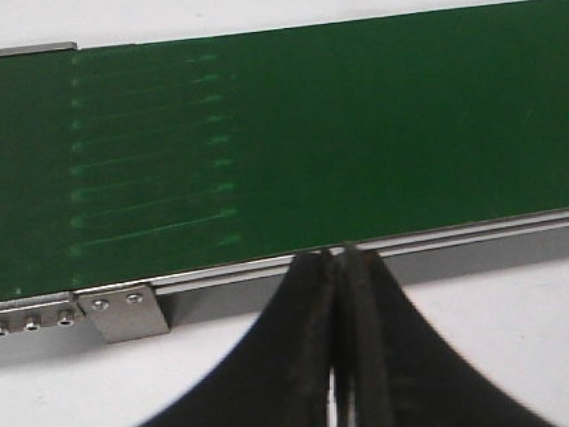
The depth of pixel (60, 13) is 48.8 cm.
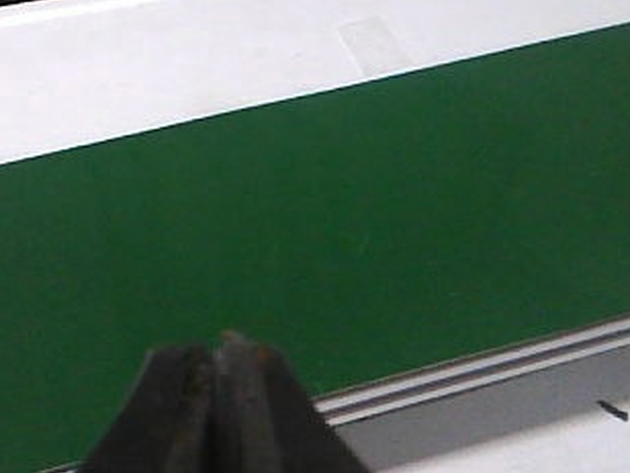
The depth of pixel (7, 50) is 56.6 cm.
